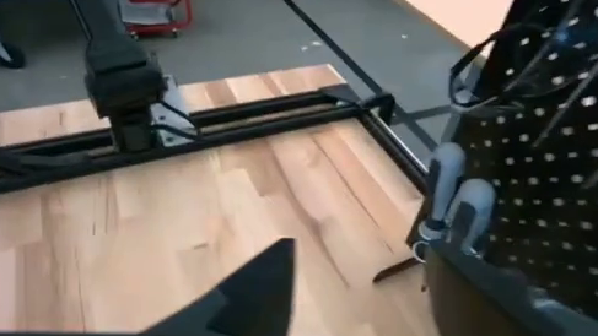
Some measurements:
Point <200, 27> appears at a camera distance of 2.559 m.
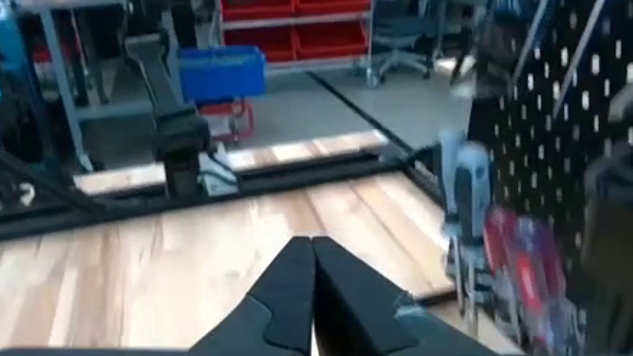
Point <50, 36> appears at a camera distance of 2.231 m.
